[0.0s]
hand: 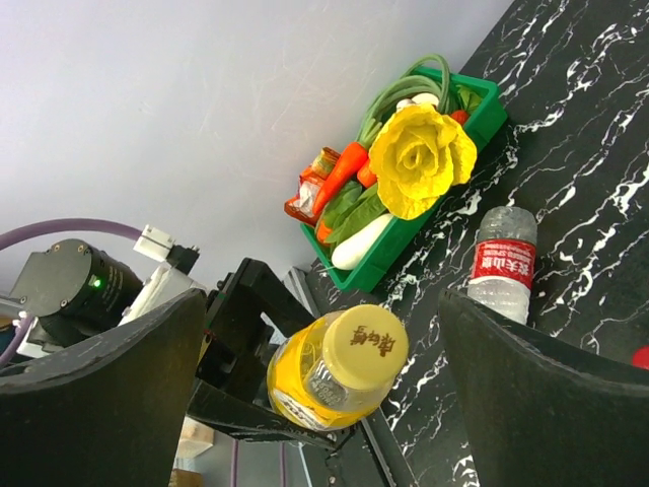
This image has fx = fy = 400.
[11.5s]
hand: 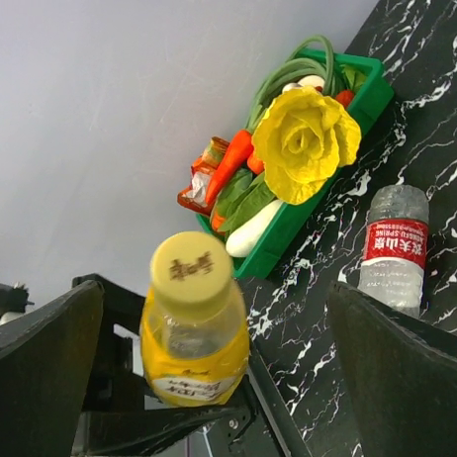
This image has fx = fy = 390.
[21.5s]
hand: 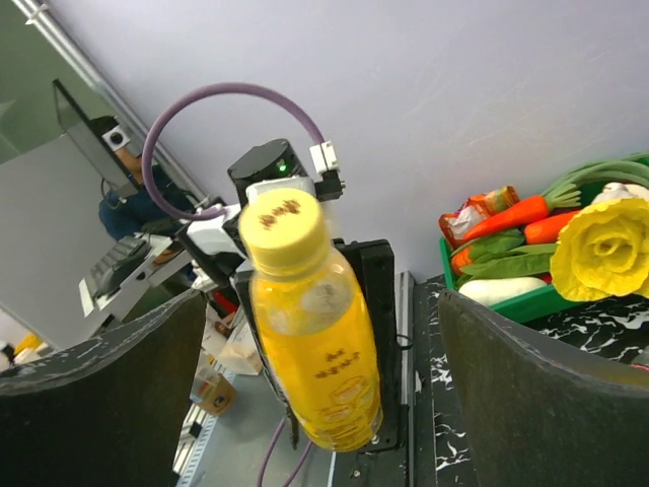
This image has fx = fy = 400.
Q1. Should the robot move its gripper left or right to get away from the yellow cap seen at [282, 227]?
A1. Right

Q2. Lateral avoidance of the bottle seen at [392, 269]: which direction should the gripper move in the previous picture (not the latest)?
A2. Left

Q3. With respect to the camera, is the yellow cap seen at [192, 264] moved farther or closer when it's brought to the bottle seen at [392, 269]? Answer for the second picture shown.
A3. Farther

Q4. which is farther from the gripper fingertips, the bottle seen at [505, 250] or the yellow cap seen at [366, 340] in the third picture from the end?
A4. The bottle

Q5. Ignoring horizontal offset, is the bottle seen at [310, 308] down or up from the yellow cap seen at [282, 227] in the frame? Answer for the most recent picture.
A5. Down

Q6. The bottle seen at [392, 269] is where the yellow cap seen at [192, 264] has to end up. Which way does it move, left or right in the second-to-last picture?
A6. Right

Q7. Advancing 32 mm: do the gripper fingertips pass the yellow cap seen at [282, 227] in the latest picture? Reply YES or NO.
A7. YES

